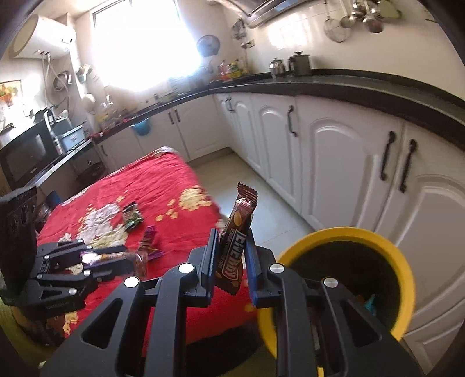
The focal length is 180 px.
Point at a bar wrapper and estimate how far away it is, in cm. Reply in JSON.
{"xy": [235, 247], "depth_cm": 10.8}
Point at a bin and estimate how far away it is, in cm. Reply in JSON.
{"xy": [343, 231], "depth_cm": 28.1}
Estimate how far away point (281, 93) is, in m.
0.583
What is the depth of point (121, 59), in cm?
141.0
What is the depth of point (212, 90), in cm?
143.4
